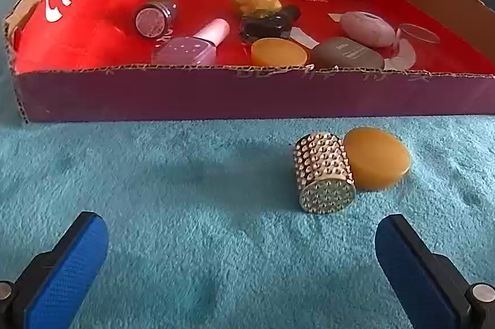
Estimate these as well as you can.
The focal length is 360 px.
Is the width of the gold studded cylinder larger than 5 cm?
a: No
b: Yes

a: No

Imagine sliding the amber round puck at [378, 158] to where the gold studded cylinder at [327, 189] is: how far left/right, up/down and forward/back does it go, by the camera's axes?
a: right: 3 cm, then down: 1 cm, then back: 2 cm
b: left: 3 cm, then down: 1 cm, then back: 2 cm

b: left: 3 cm, then down: 1 cm, then back: 2 cm

